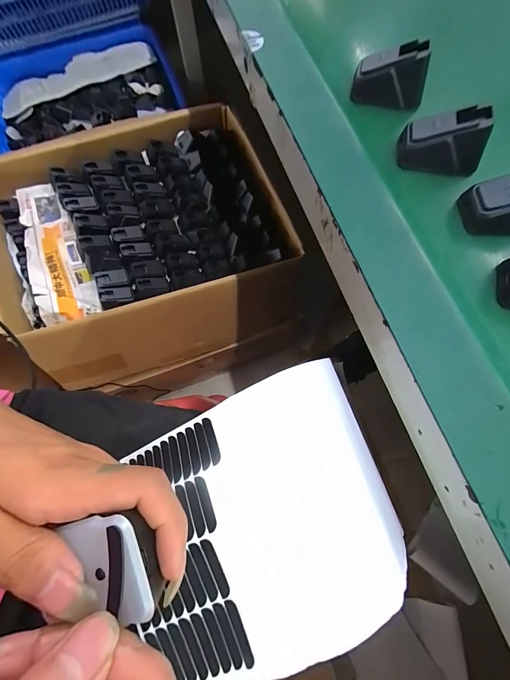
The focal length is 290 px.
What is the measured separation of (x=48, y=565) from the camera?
125mm

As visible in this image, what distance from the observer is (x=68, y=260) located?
60.7 centimetres

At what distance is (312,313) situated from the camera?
0.655 metres

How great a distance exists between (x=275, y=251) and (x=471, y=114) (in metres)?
0.403

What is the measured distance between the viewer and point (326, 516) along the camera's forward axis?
0.219 metres

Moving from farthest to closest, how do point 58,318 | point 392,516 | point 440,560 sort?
point 440,560
point 58,318
point 392,516

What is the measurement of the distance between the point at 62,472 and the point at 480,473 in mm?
240

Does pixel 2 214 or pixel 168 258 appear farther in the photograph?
pixel 2 214

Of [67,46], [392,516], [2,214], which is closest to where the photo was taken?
[392,516]

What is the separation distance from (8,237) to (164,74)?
72.2cm

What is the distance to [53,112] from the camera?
3.101 ft

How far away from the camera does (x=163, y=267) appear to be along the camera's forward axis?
61.5 cm

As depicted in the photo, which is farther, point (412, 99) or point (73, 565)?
point (412, 99)

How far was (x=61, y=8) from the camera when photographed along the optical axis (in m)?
0.986

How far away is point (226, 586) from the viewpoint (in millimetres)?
198

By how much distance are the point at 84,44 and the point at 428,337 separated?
59.57 inches

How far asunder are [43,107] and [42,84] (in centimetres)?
12.7

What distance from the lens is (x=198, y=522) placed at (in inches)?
8.23

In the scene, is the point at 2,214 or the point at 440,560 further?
the point at 440,560

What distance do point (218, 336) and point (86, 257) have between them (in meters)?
0.312

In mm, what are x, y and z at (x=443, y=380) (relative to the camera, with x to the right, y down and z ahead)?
(130, 28, 203)

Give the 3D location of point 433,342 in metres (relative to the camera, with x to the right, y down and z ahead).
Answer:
(0.127, 0.001, 0.211)

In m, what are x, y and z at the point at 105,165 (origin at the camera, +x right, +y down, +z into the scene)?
(-0.333, -0.389, 0.657)
